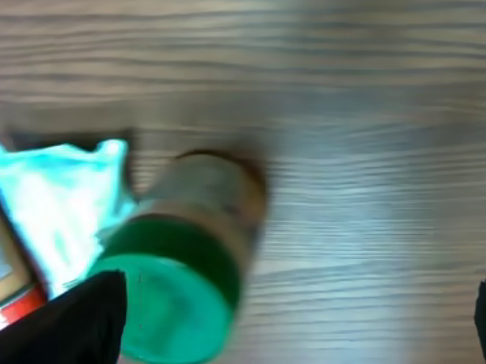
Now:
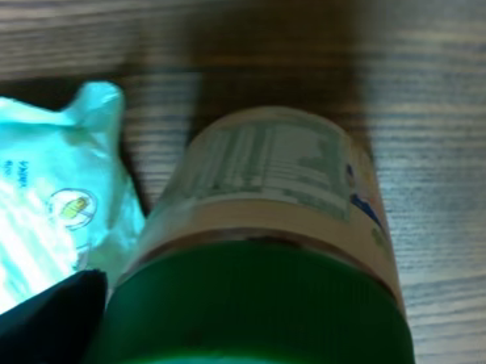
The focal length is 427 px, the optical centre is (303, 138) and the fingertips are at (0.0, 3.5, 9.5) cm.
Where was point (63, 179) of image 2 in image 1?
[92, 189]
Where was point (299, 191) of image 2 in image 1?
[197, 201]
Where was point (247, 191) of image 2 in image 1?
[176, 198]
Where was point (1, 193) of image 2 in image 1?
[61, 194]
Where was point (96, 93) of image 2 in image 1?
[112, 145]
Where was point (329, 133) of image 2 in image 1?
[229, 171]
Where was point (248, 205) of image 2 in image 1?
[174, 204]
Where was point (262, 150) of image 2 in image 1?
[189, 179]
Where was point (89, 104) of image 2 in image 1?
[109, 151]
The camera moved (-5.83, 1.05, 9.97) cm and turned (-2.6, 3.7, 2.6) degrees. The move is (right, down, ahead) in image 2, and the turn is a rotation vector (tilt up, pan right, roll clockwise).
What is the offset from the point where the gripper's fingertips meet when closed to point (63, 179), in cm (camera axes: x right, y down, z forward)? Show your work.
Same point in image 1: (92, 189)
Lens distortion: small
With the camera's turn undone = (92, 189) rotated by (2.6, -3.7, -2.6) degrees = (60, 181)
Shift in x = 60 - 63 = -3 px, too small to triangulate
Depth by eye: about 11.1 cm
Right of the camera = (x - centre x) * depth / focal length = (63 - 303) * 11.1 / 427 = -6.2 cm
Down from the camera = (y - centre y) * depth / focal length = (179 - 138) * 11.1 / 427 = 1.1 cm
From the fingertips = (right, down, depth) - fingertips = (-6.2, 1.1, 11.1) - (0.0, 3.5, 9.5) = (-6.2, -2.4, 1.6) cm
Between the fingers? no
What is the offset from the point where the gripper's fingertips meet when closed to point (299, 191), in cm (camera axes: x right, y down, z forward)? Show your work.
Same point in image 1: (197, 201)
Lens distortion: small
With the camera's turn undone = (197, 201) rotated by (2.6, -3.7, -2.6) degrees = (171, 188)
Shift in x = 171 - 299 = -128 px
Pixels from centre = 171 - 303 = -132 px
Depth = (focal length * move right - pixels from centre * move ahead) / shift = (427 * (-5.83) - (-132) * 9.97) / (-128) = (-2489.41 - (-1316.04)) / (-128) = -1173.37 / (-128) = 9.2 cm
Right of the camera = (x - centre x) * depth / focal length = (299 - 303) * 9.2 / 427 = -0.1 cm
Down from the camera = (y - centre y) * depth / focal length = (191 - 138) * 9.2 / 427 = 1.1 cm
From the fingertips = (right, down, depth) - fingertips = (-0.1, 1.1, 9.2) - (0.0, 3.5, 9.5) = (-0.1, -2.4, -0.3) cm
Between the fingers? no
